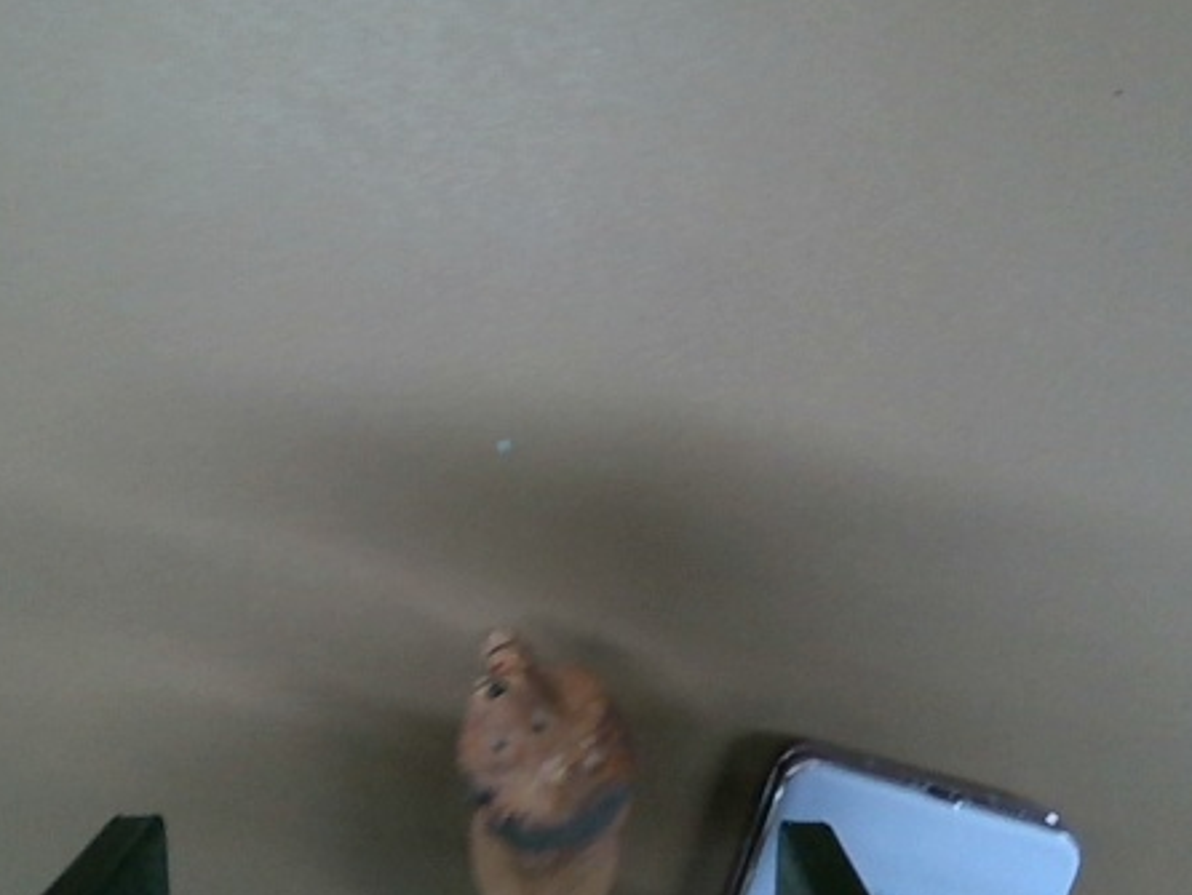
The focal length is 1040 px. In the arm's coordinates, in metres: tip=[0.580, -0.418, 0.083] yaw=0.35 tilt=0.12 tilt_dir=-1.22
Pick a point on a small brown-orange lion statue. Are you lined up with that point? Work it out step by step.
Small brown-orange lion statue: pixel (543, 840)
Spot straight below the gripper: (481, 784)
Error right in the picture ~ 0.011 m
Error up in the picture ~ -0.009 m
Picture right, in the arm's axes = (cos(yaw), sin(yaw)) = (cos(0.35), sin(0.35)) = (0.939, 0.343)
Picture up, in the arm's axes = (-sin(yaw), cos(yaw)) = (-0.343, 0.939)
Move = error right * picture right + error up * picture up = 0.011 * (0.939, 0.343) + (-0.009) * (-0.343, 0.939) = (0.013, -0.005) m
Goal = tip + move = (0.580, -0.418) + (0.013, -0.005) = (0.593, -0.423) m
Distance to move = sqrt(0.013**2 + (-0.005)**2) = 0.014 m
Lined up (within 0.02 m)? 0.014 < 0.02, so yes
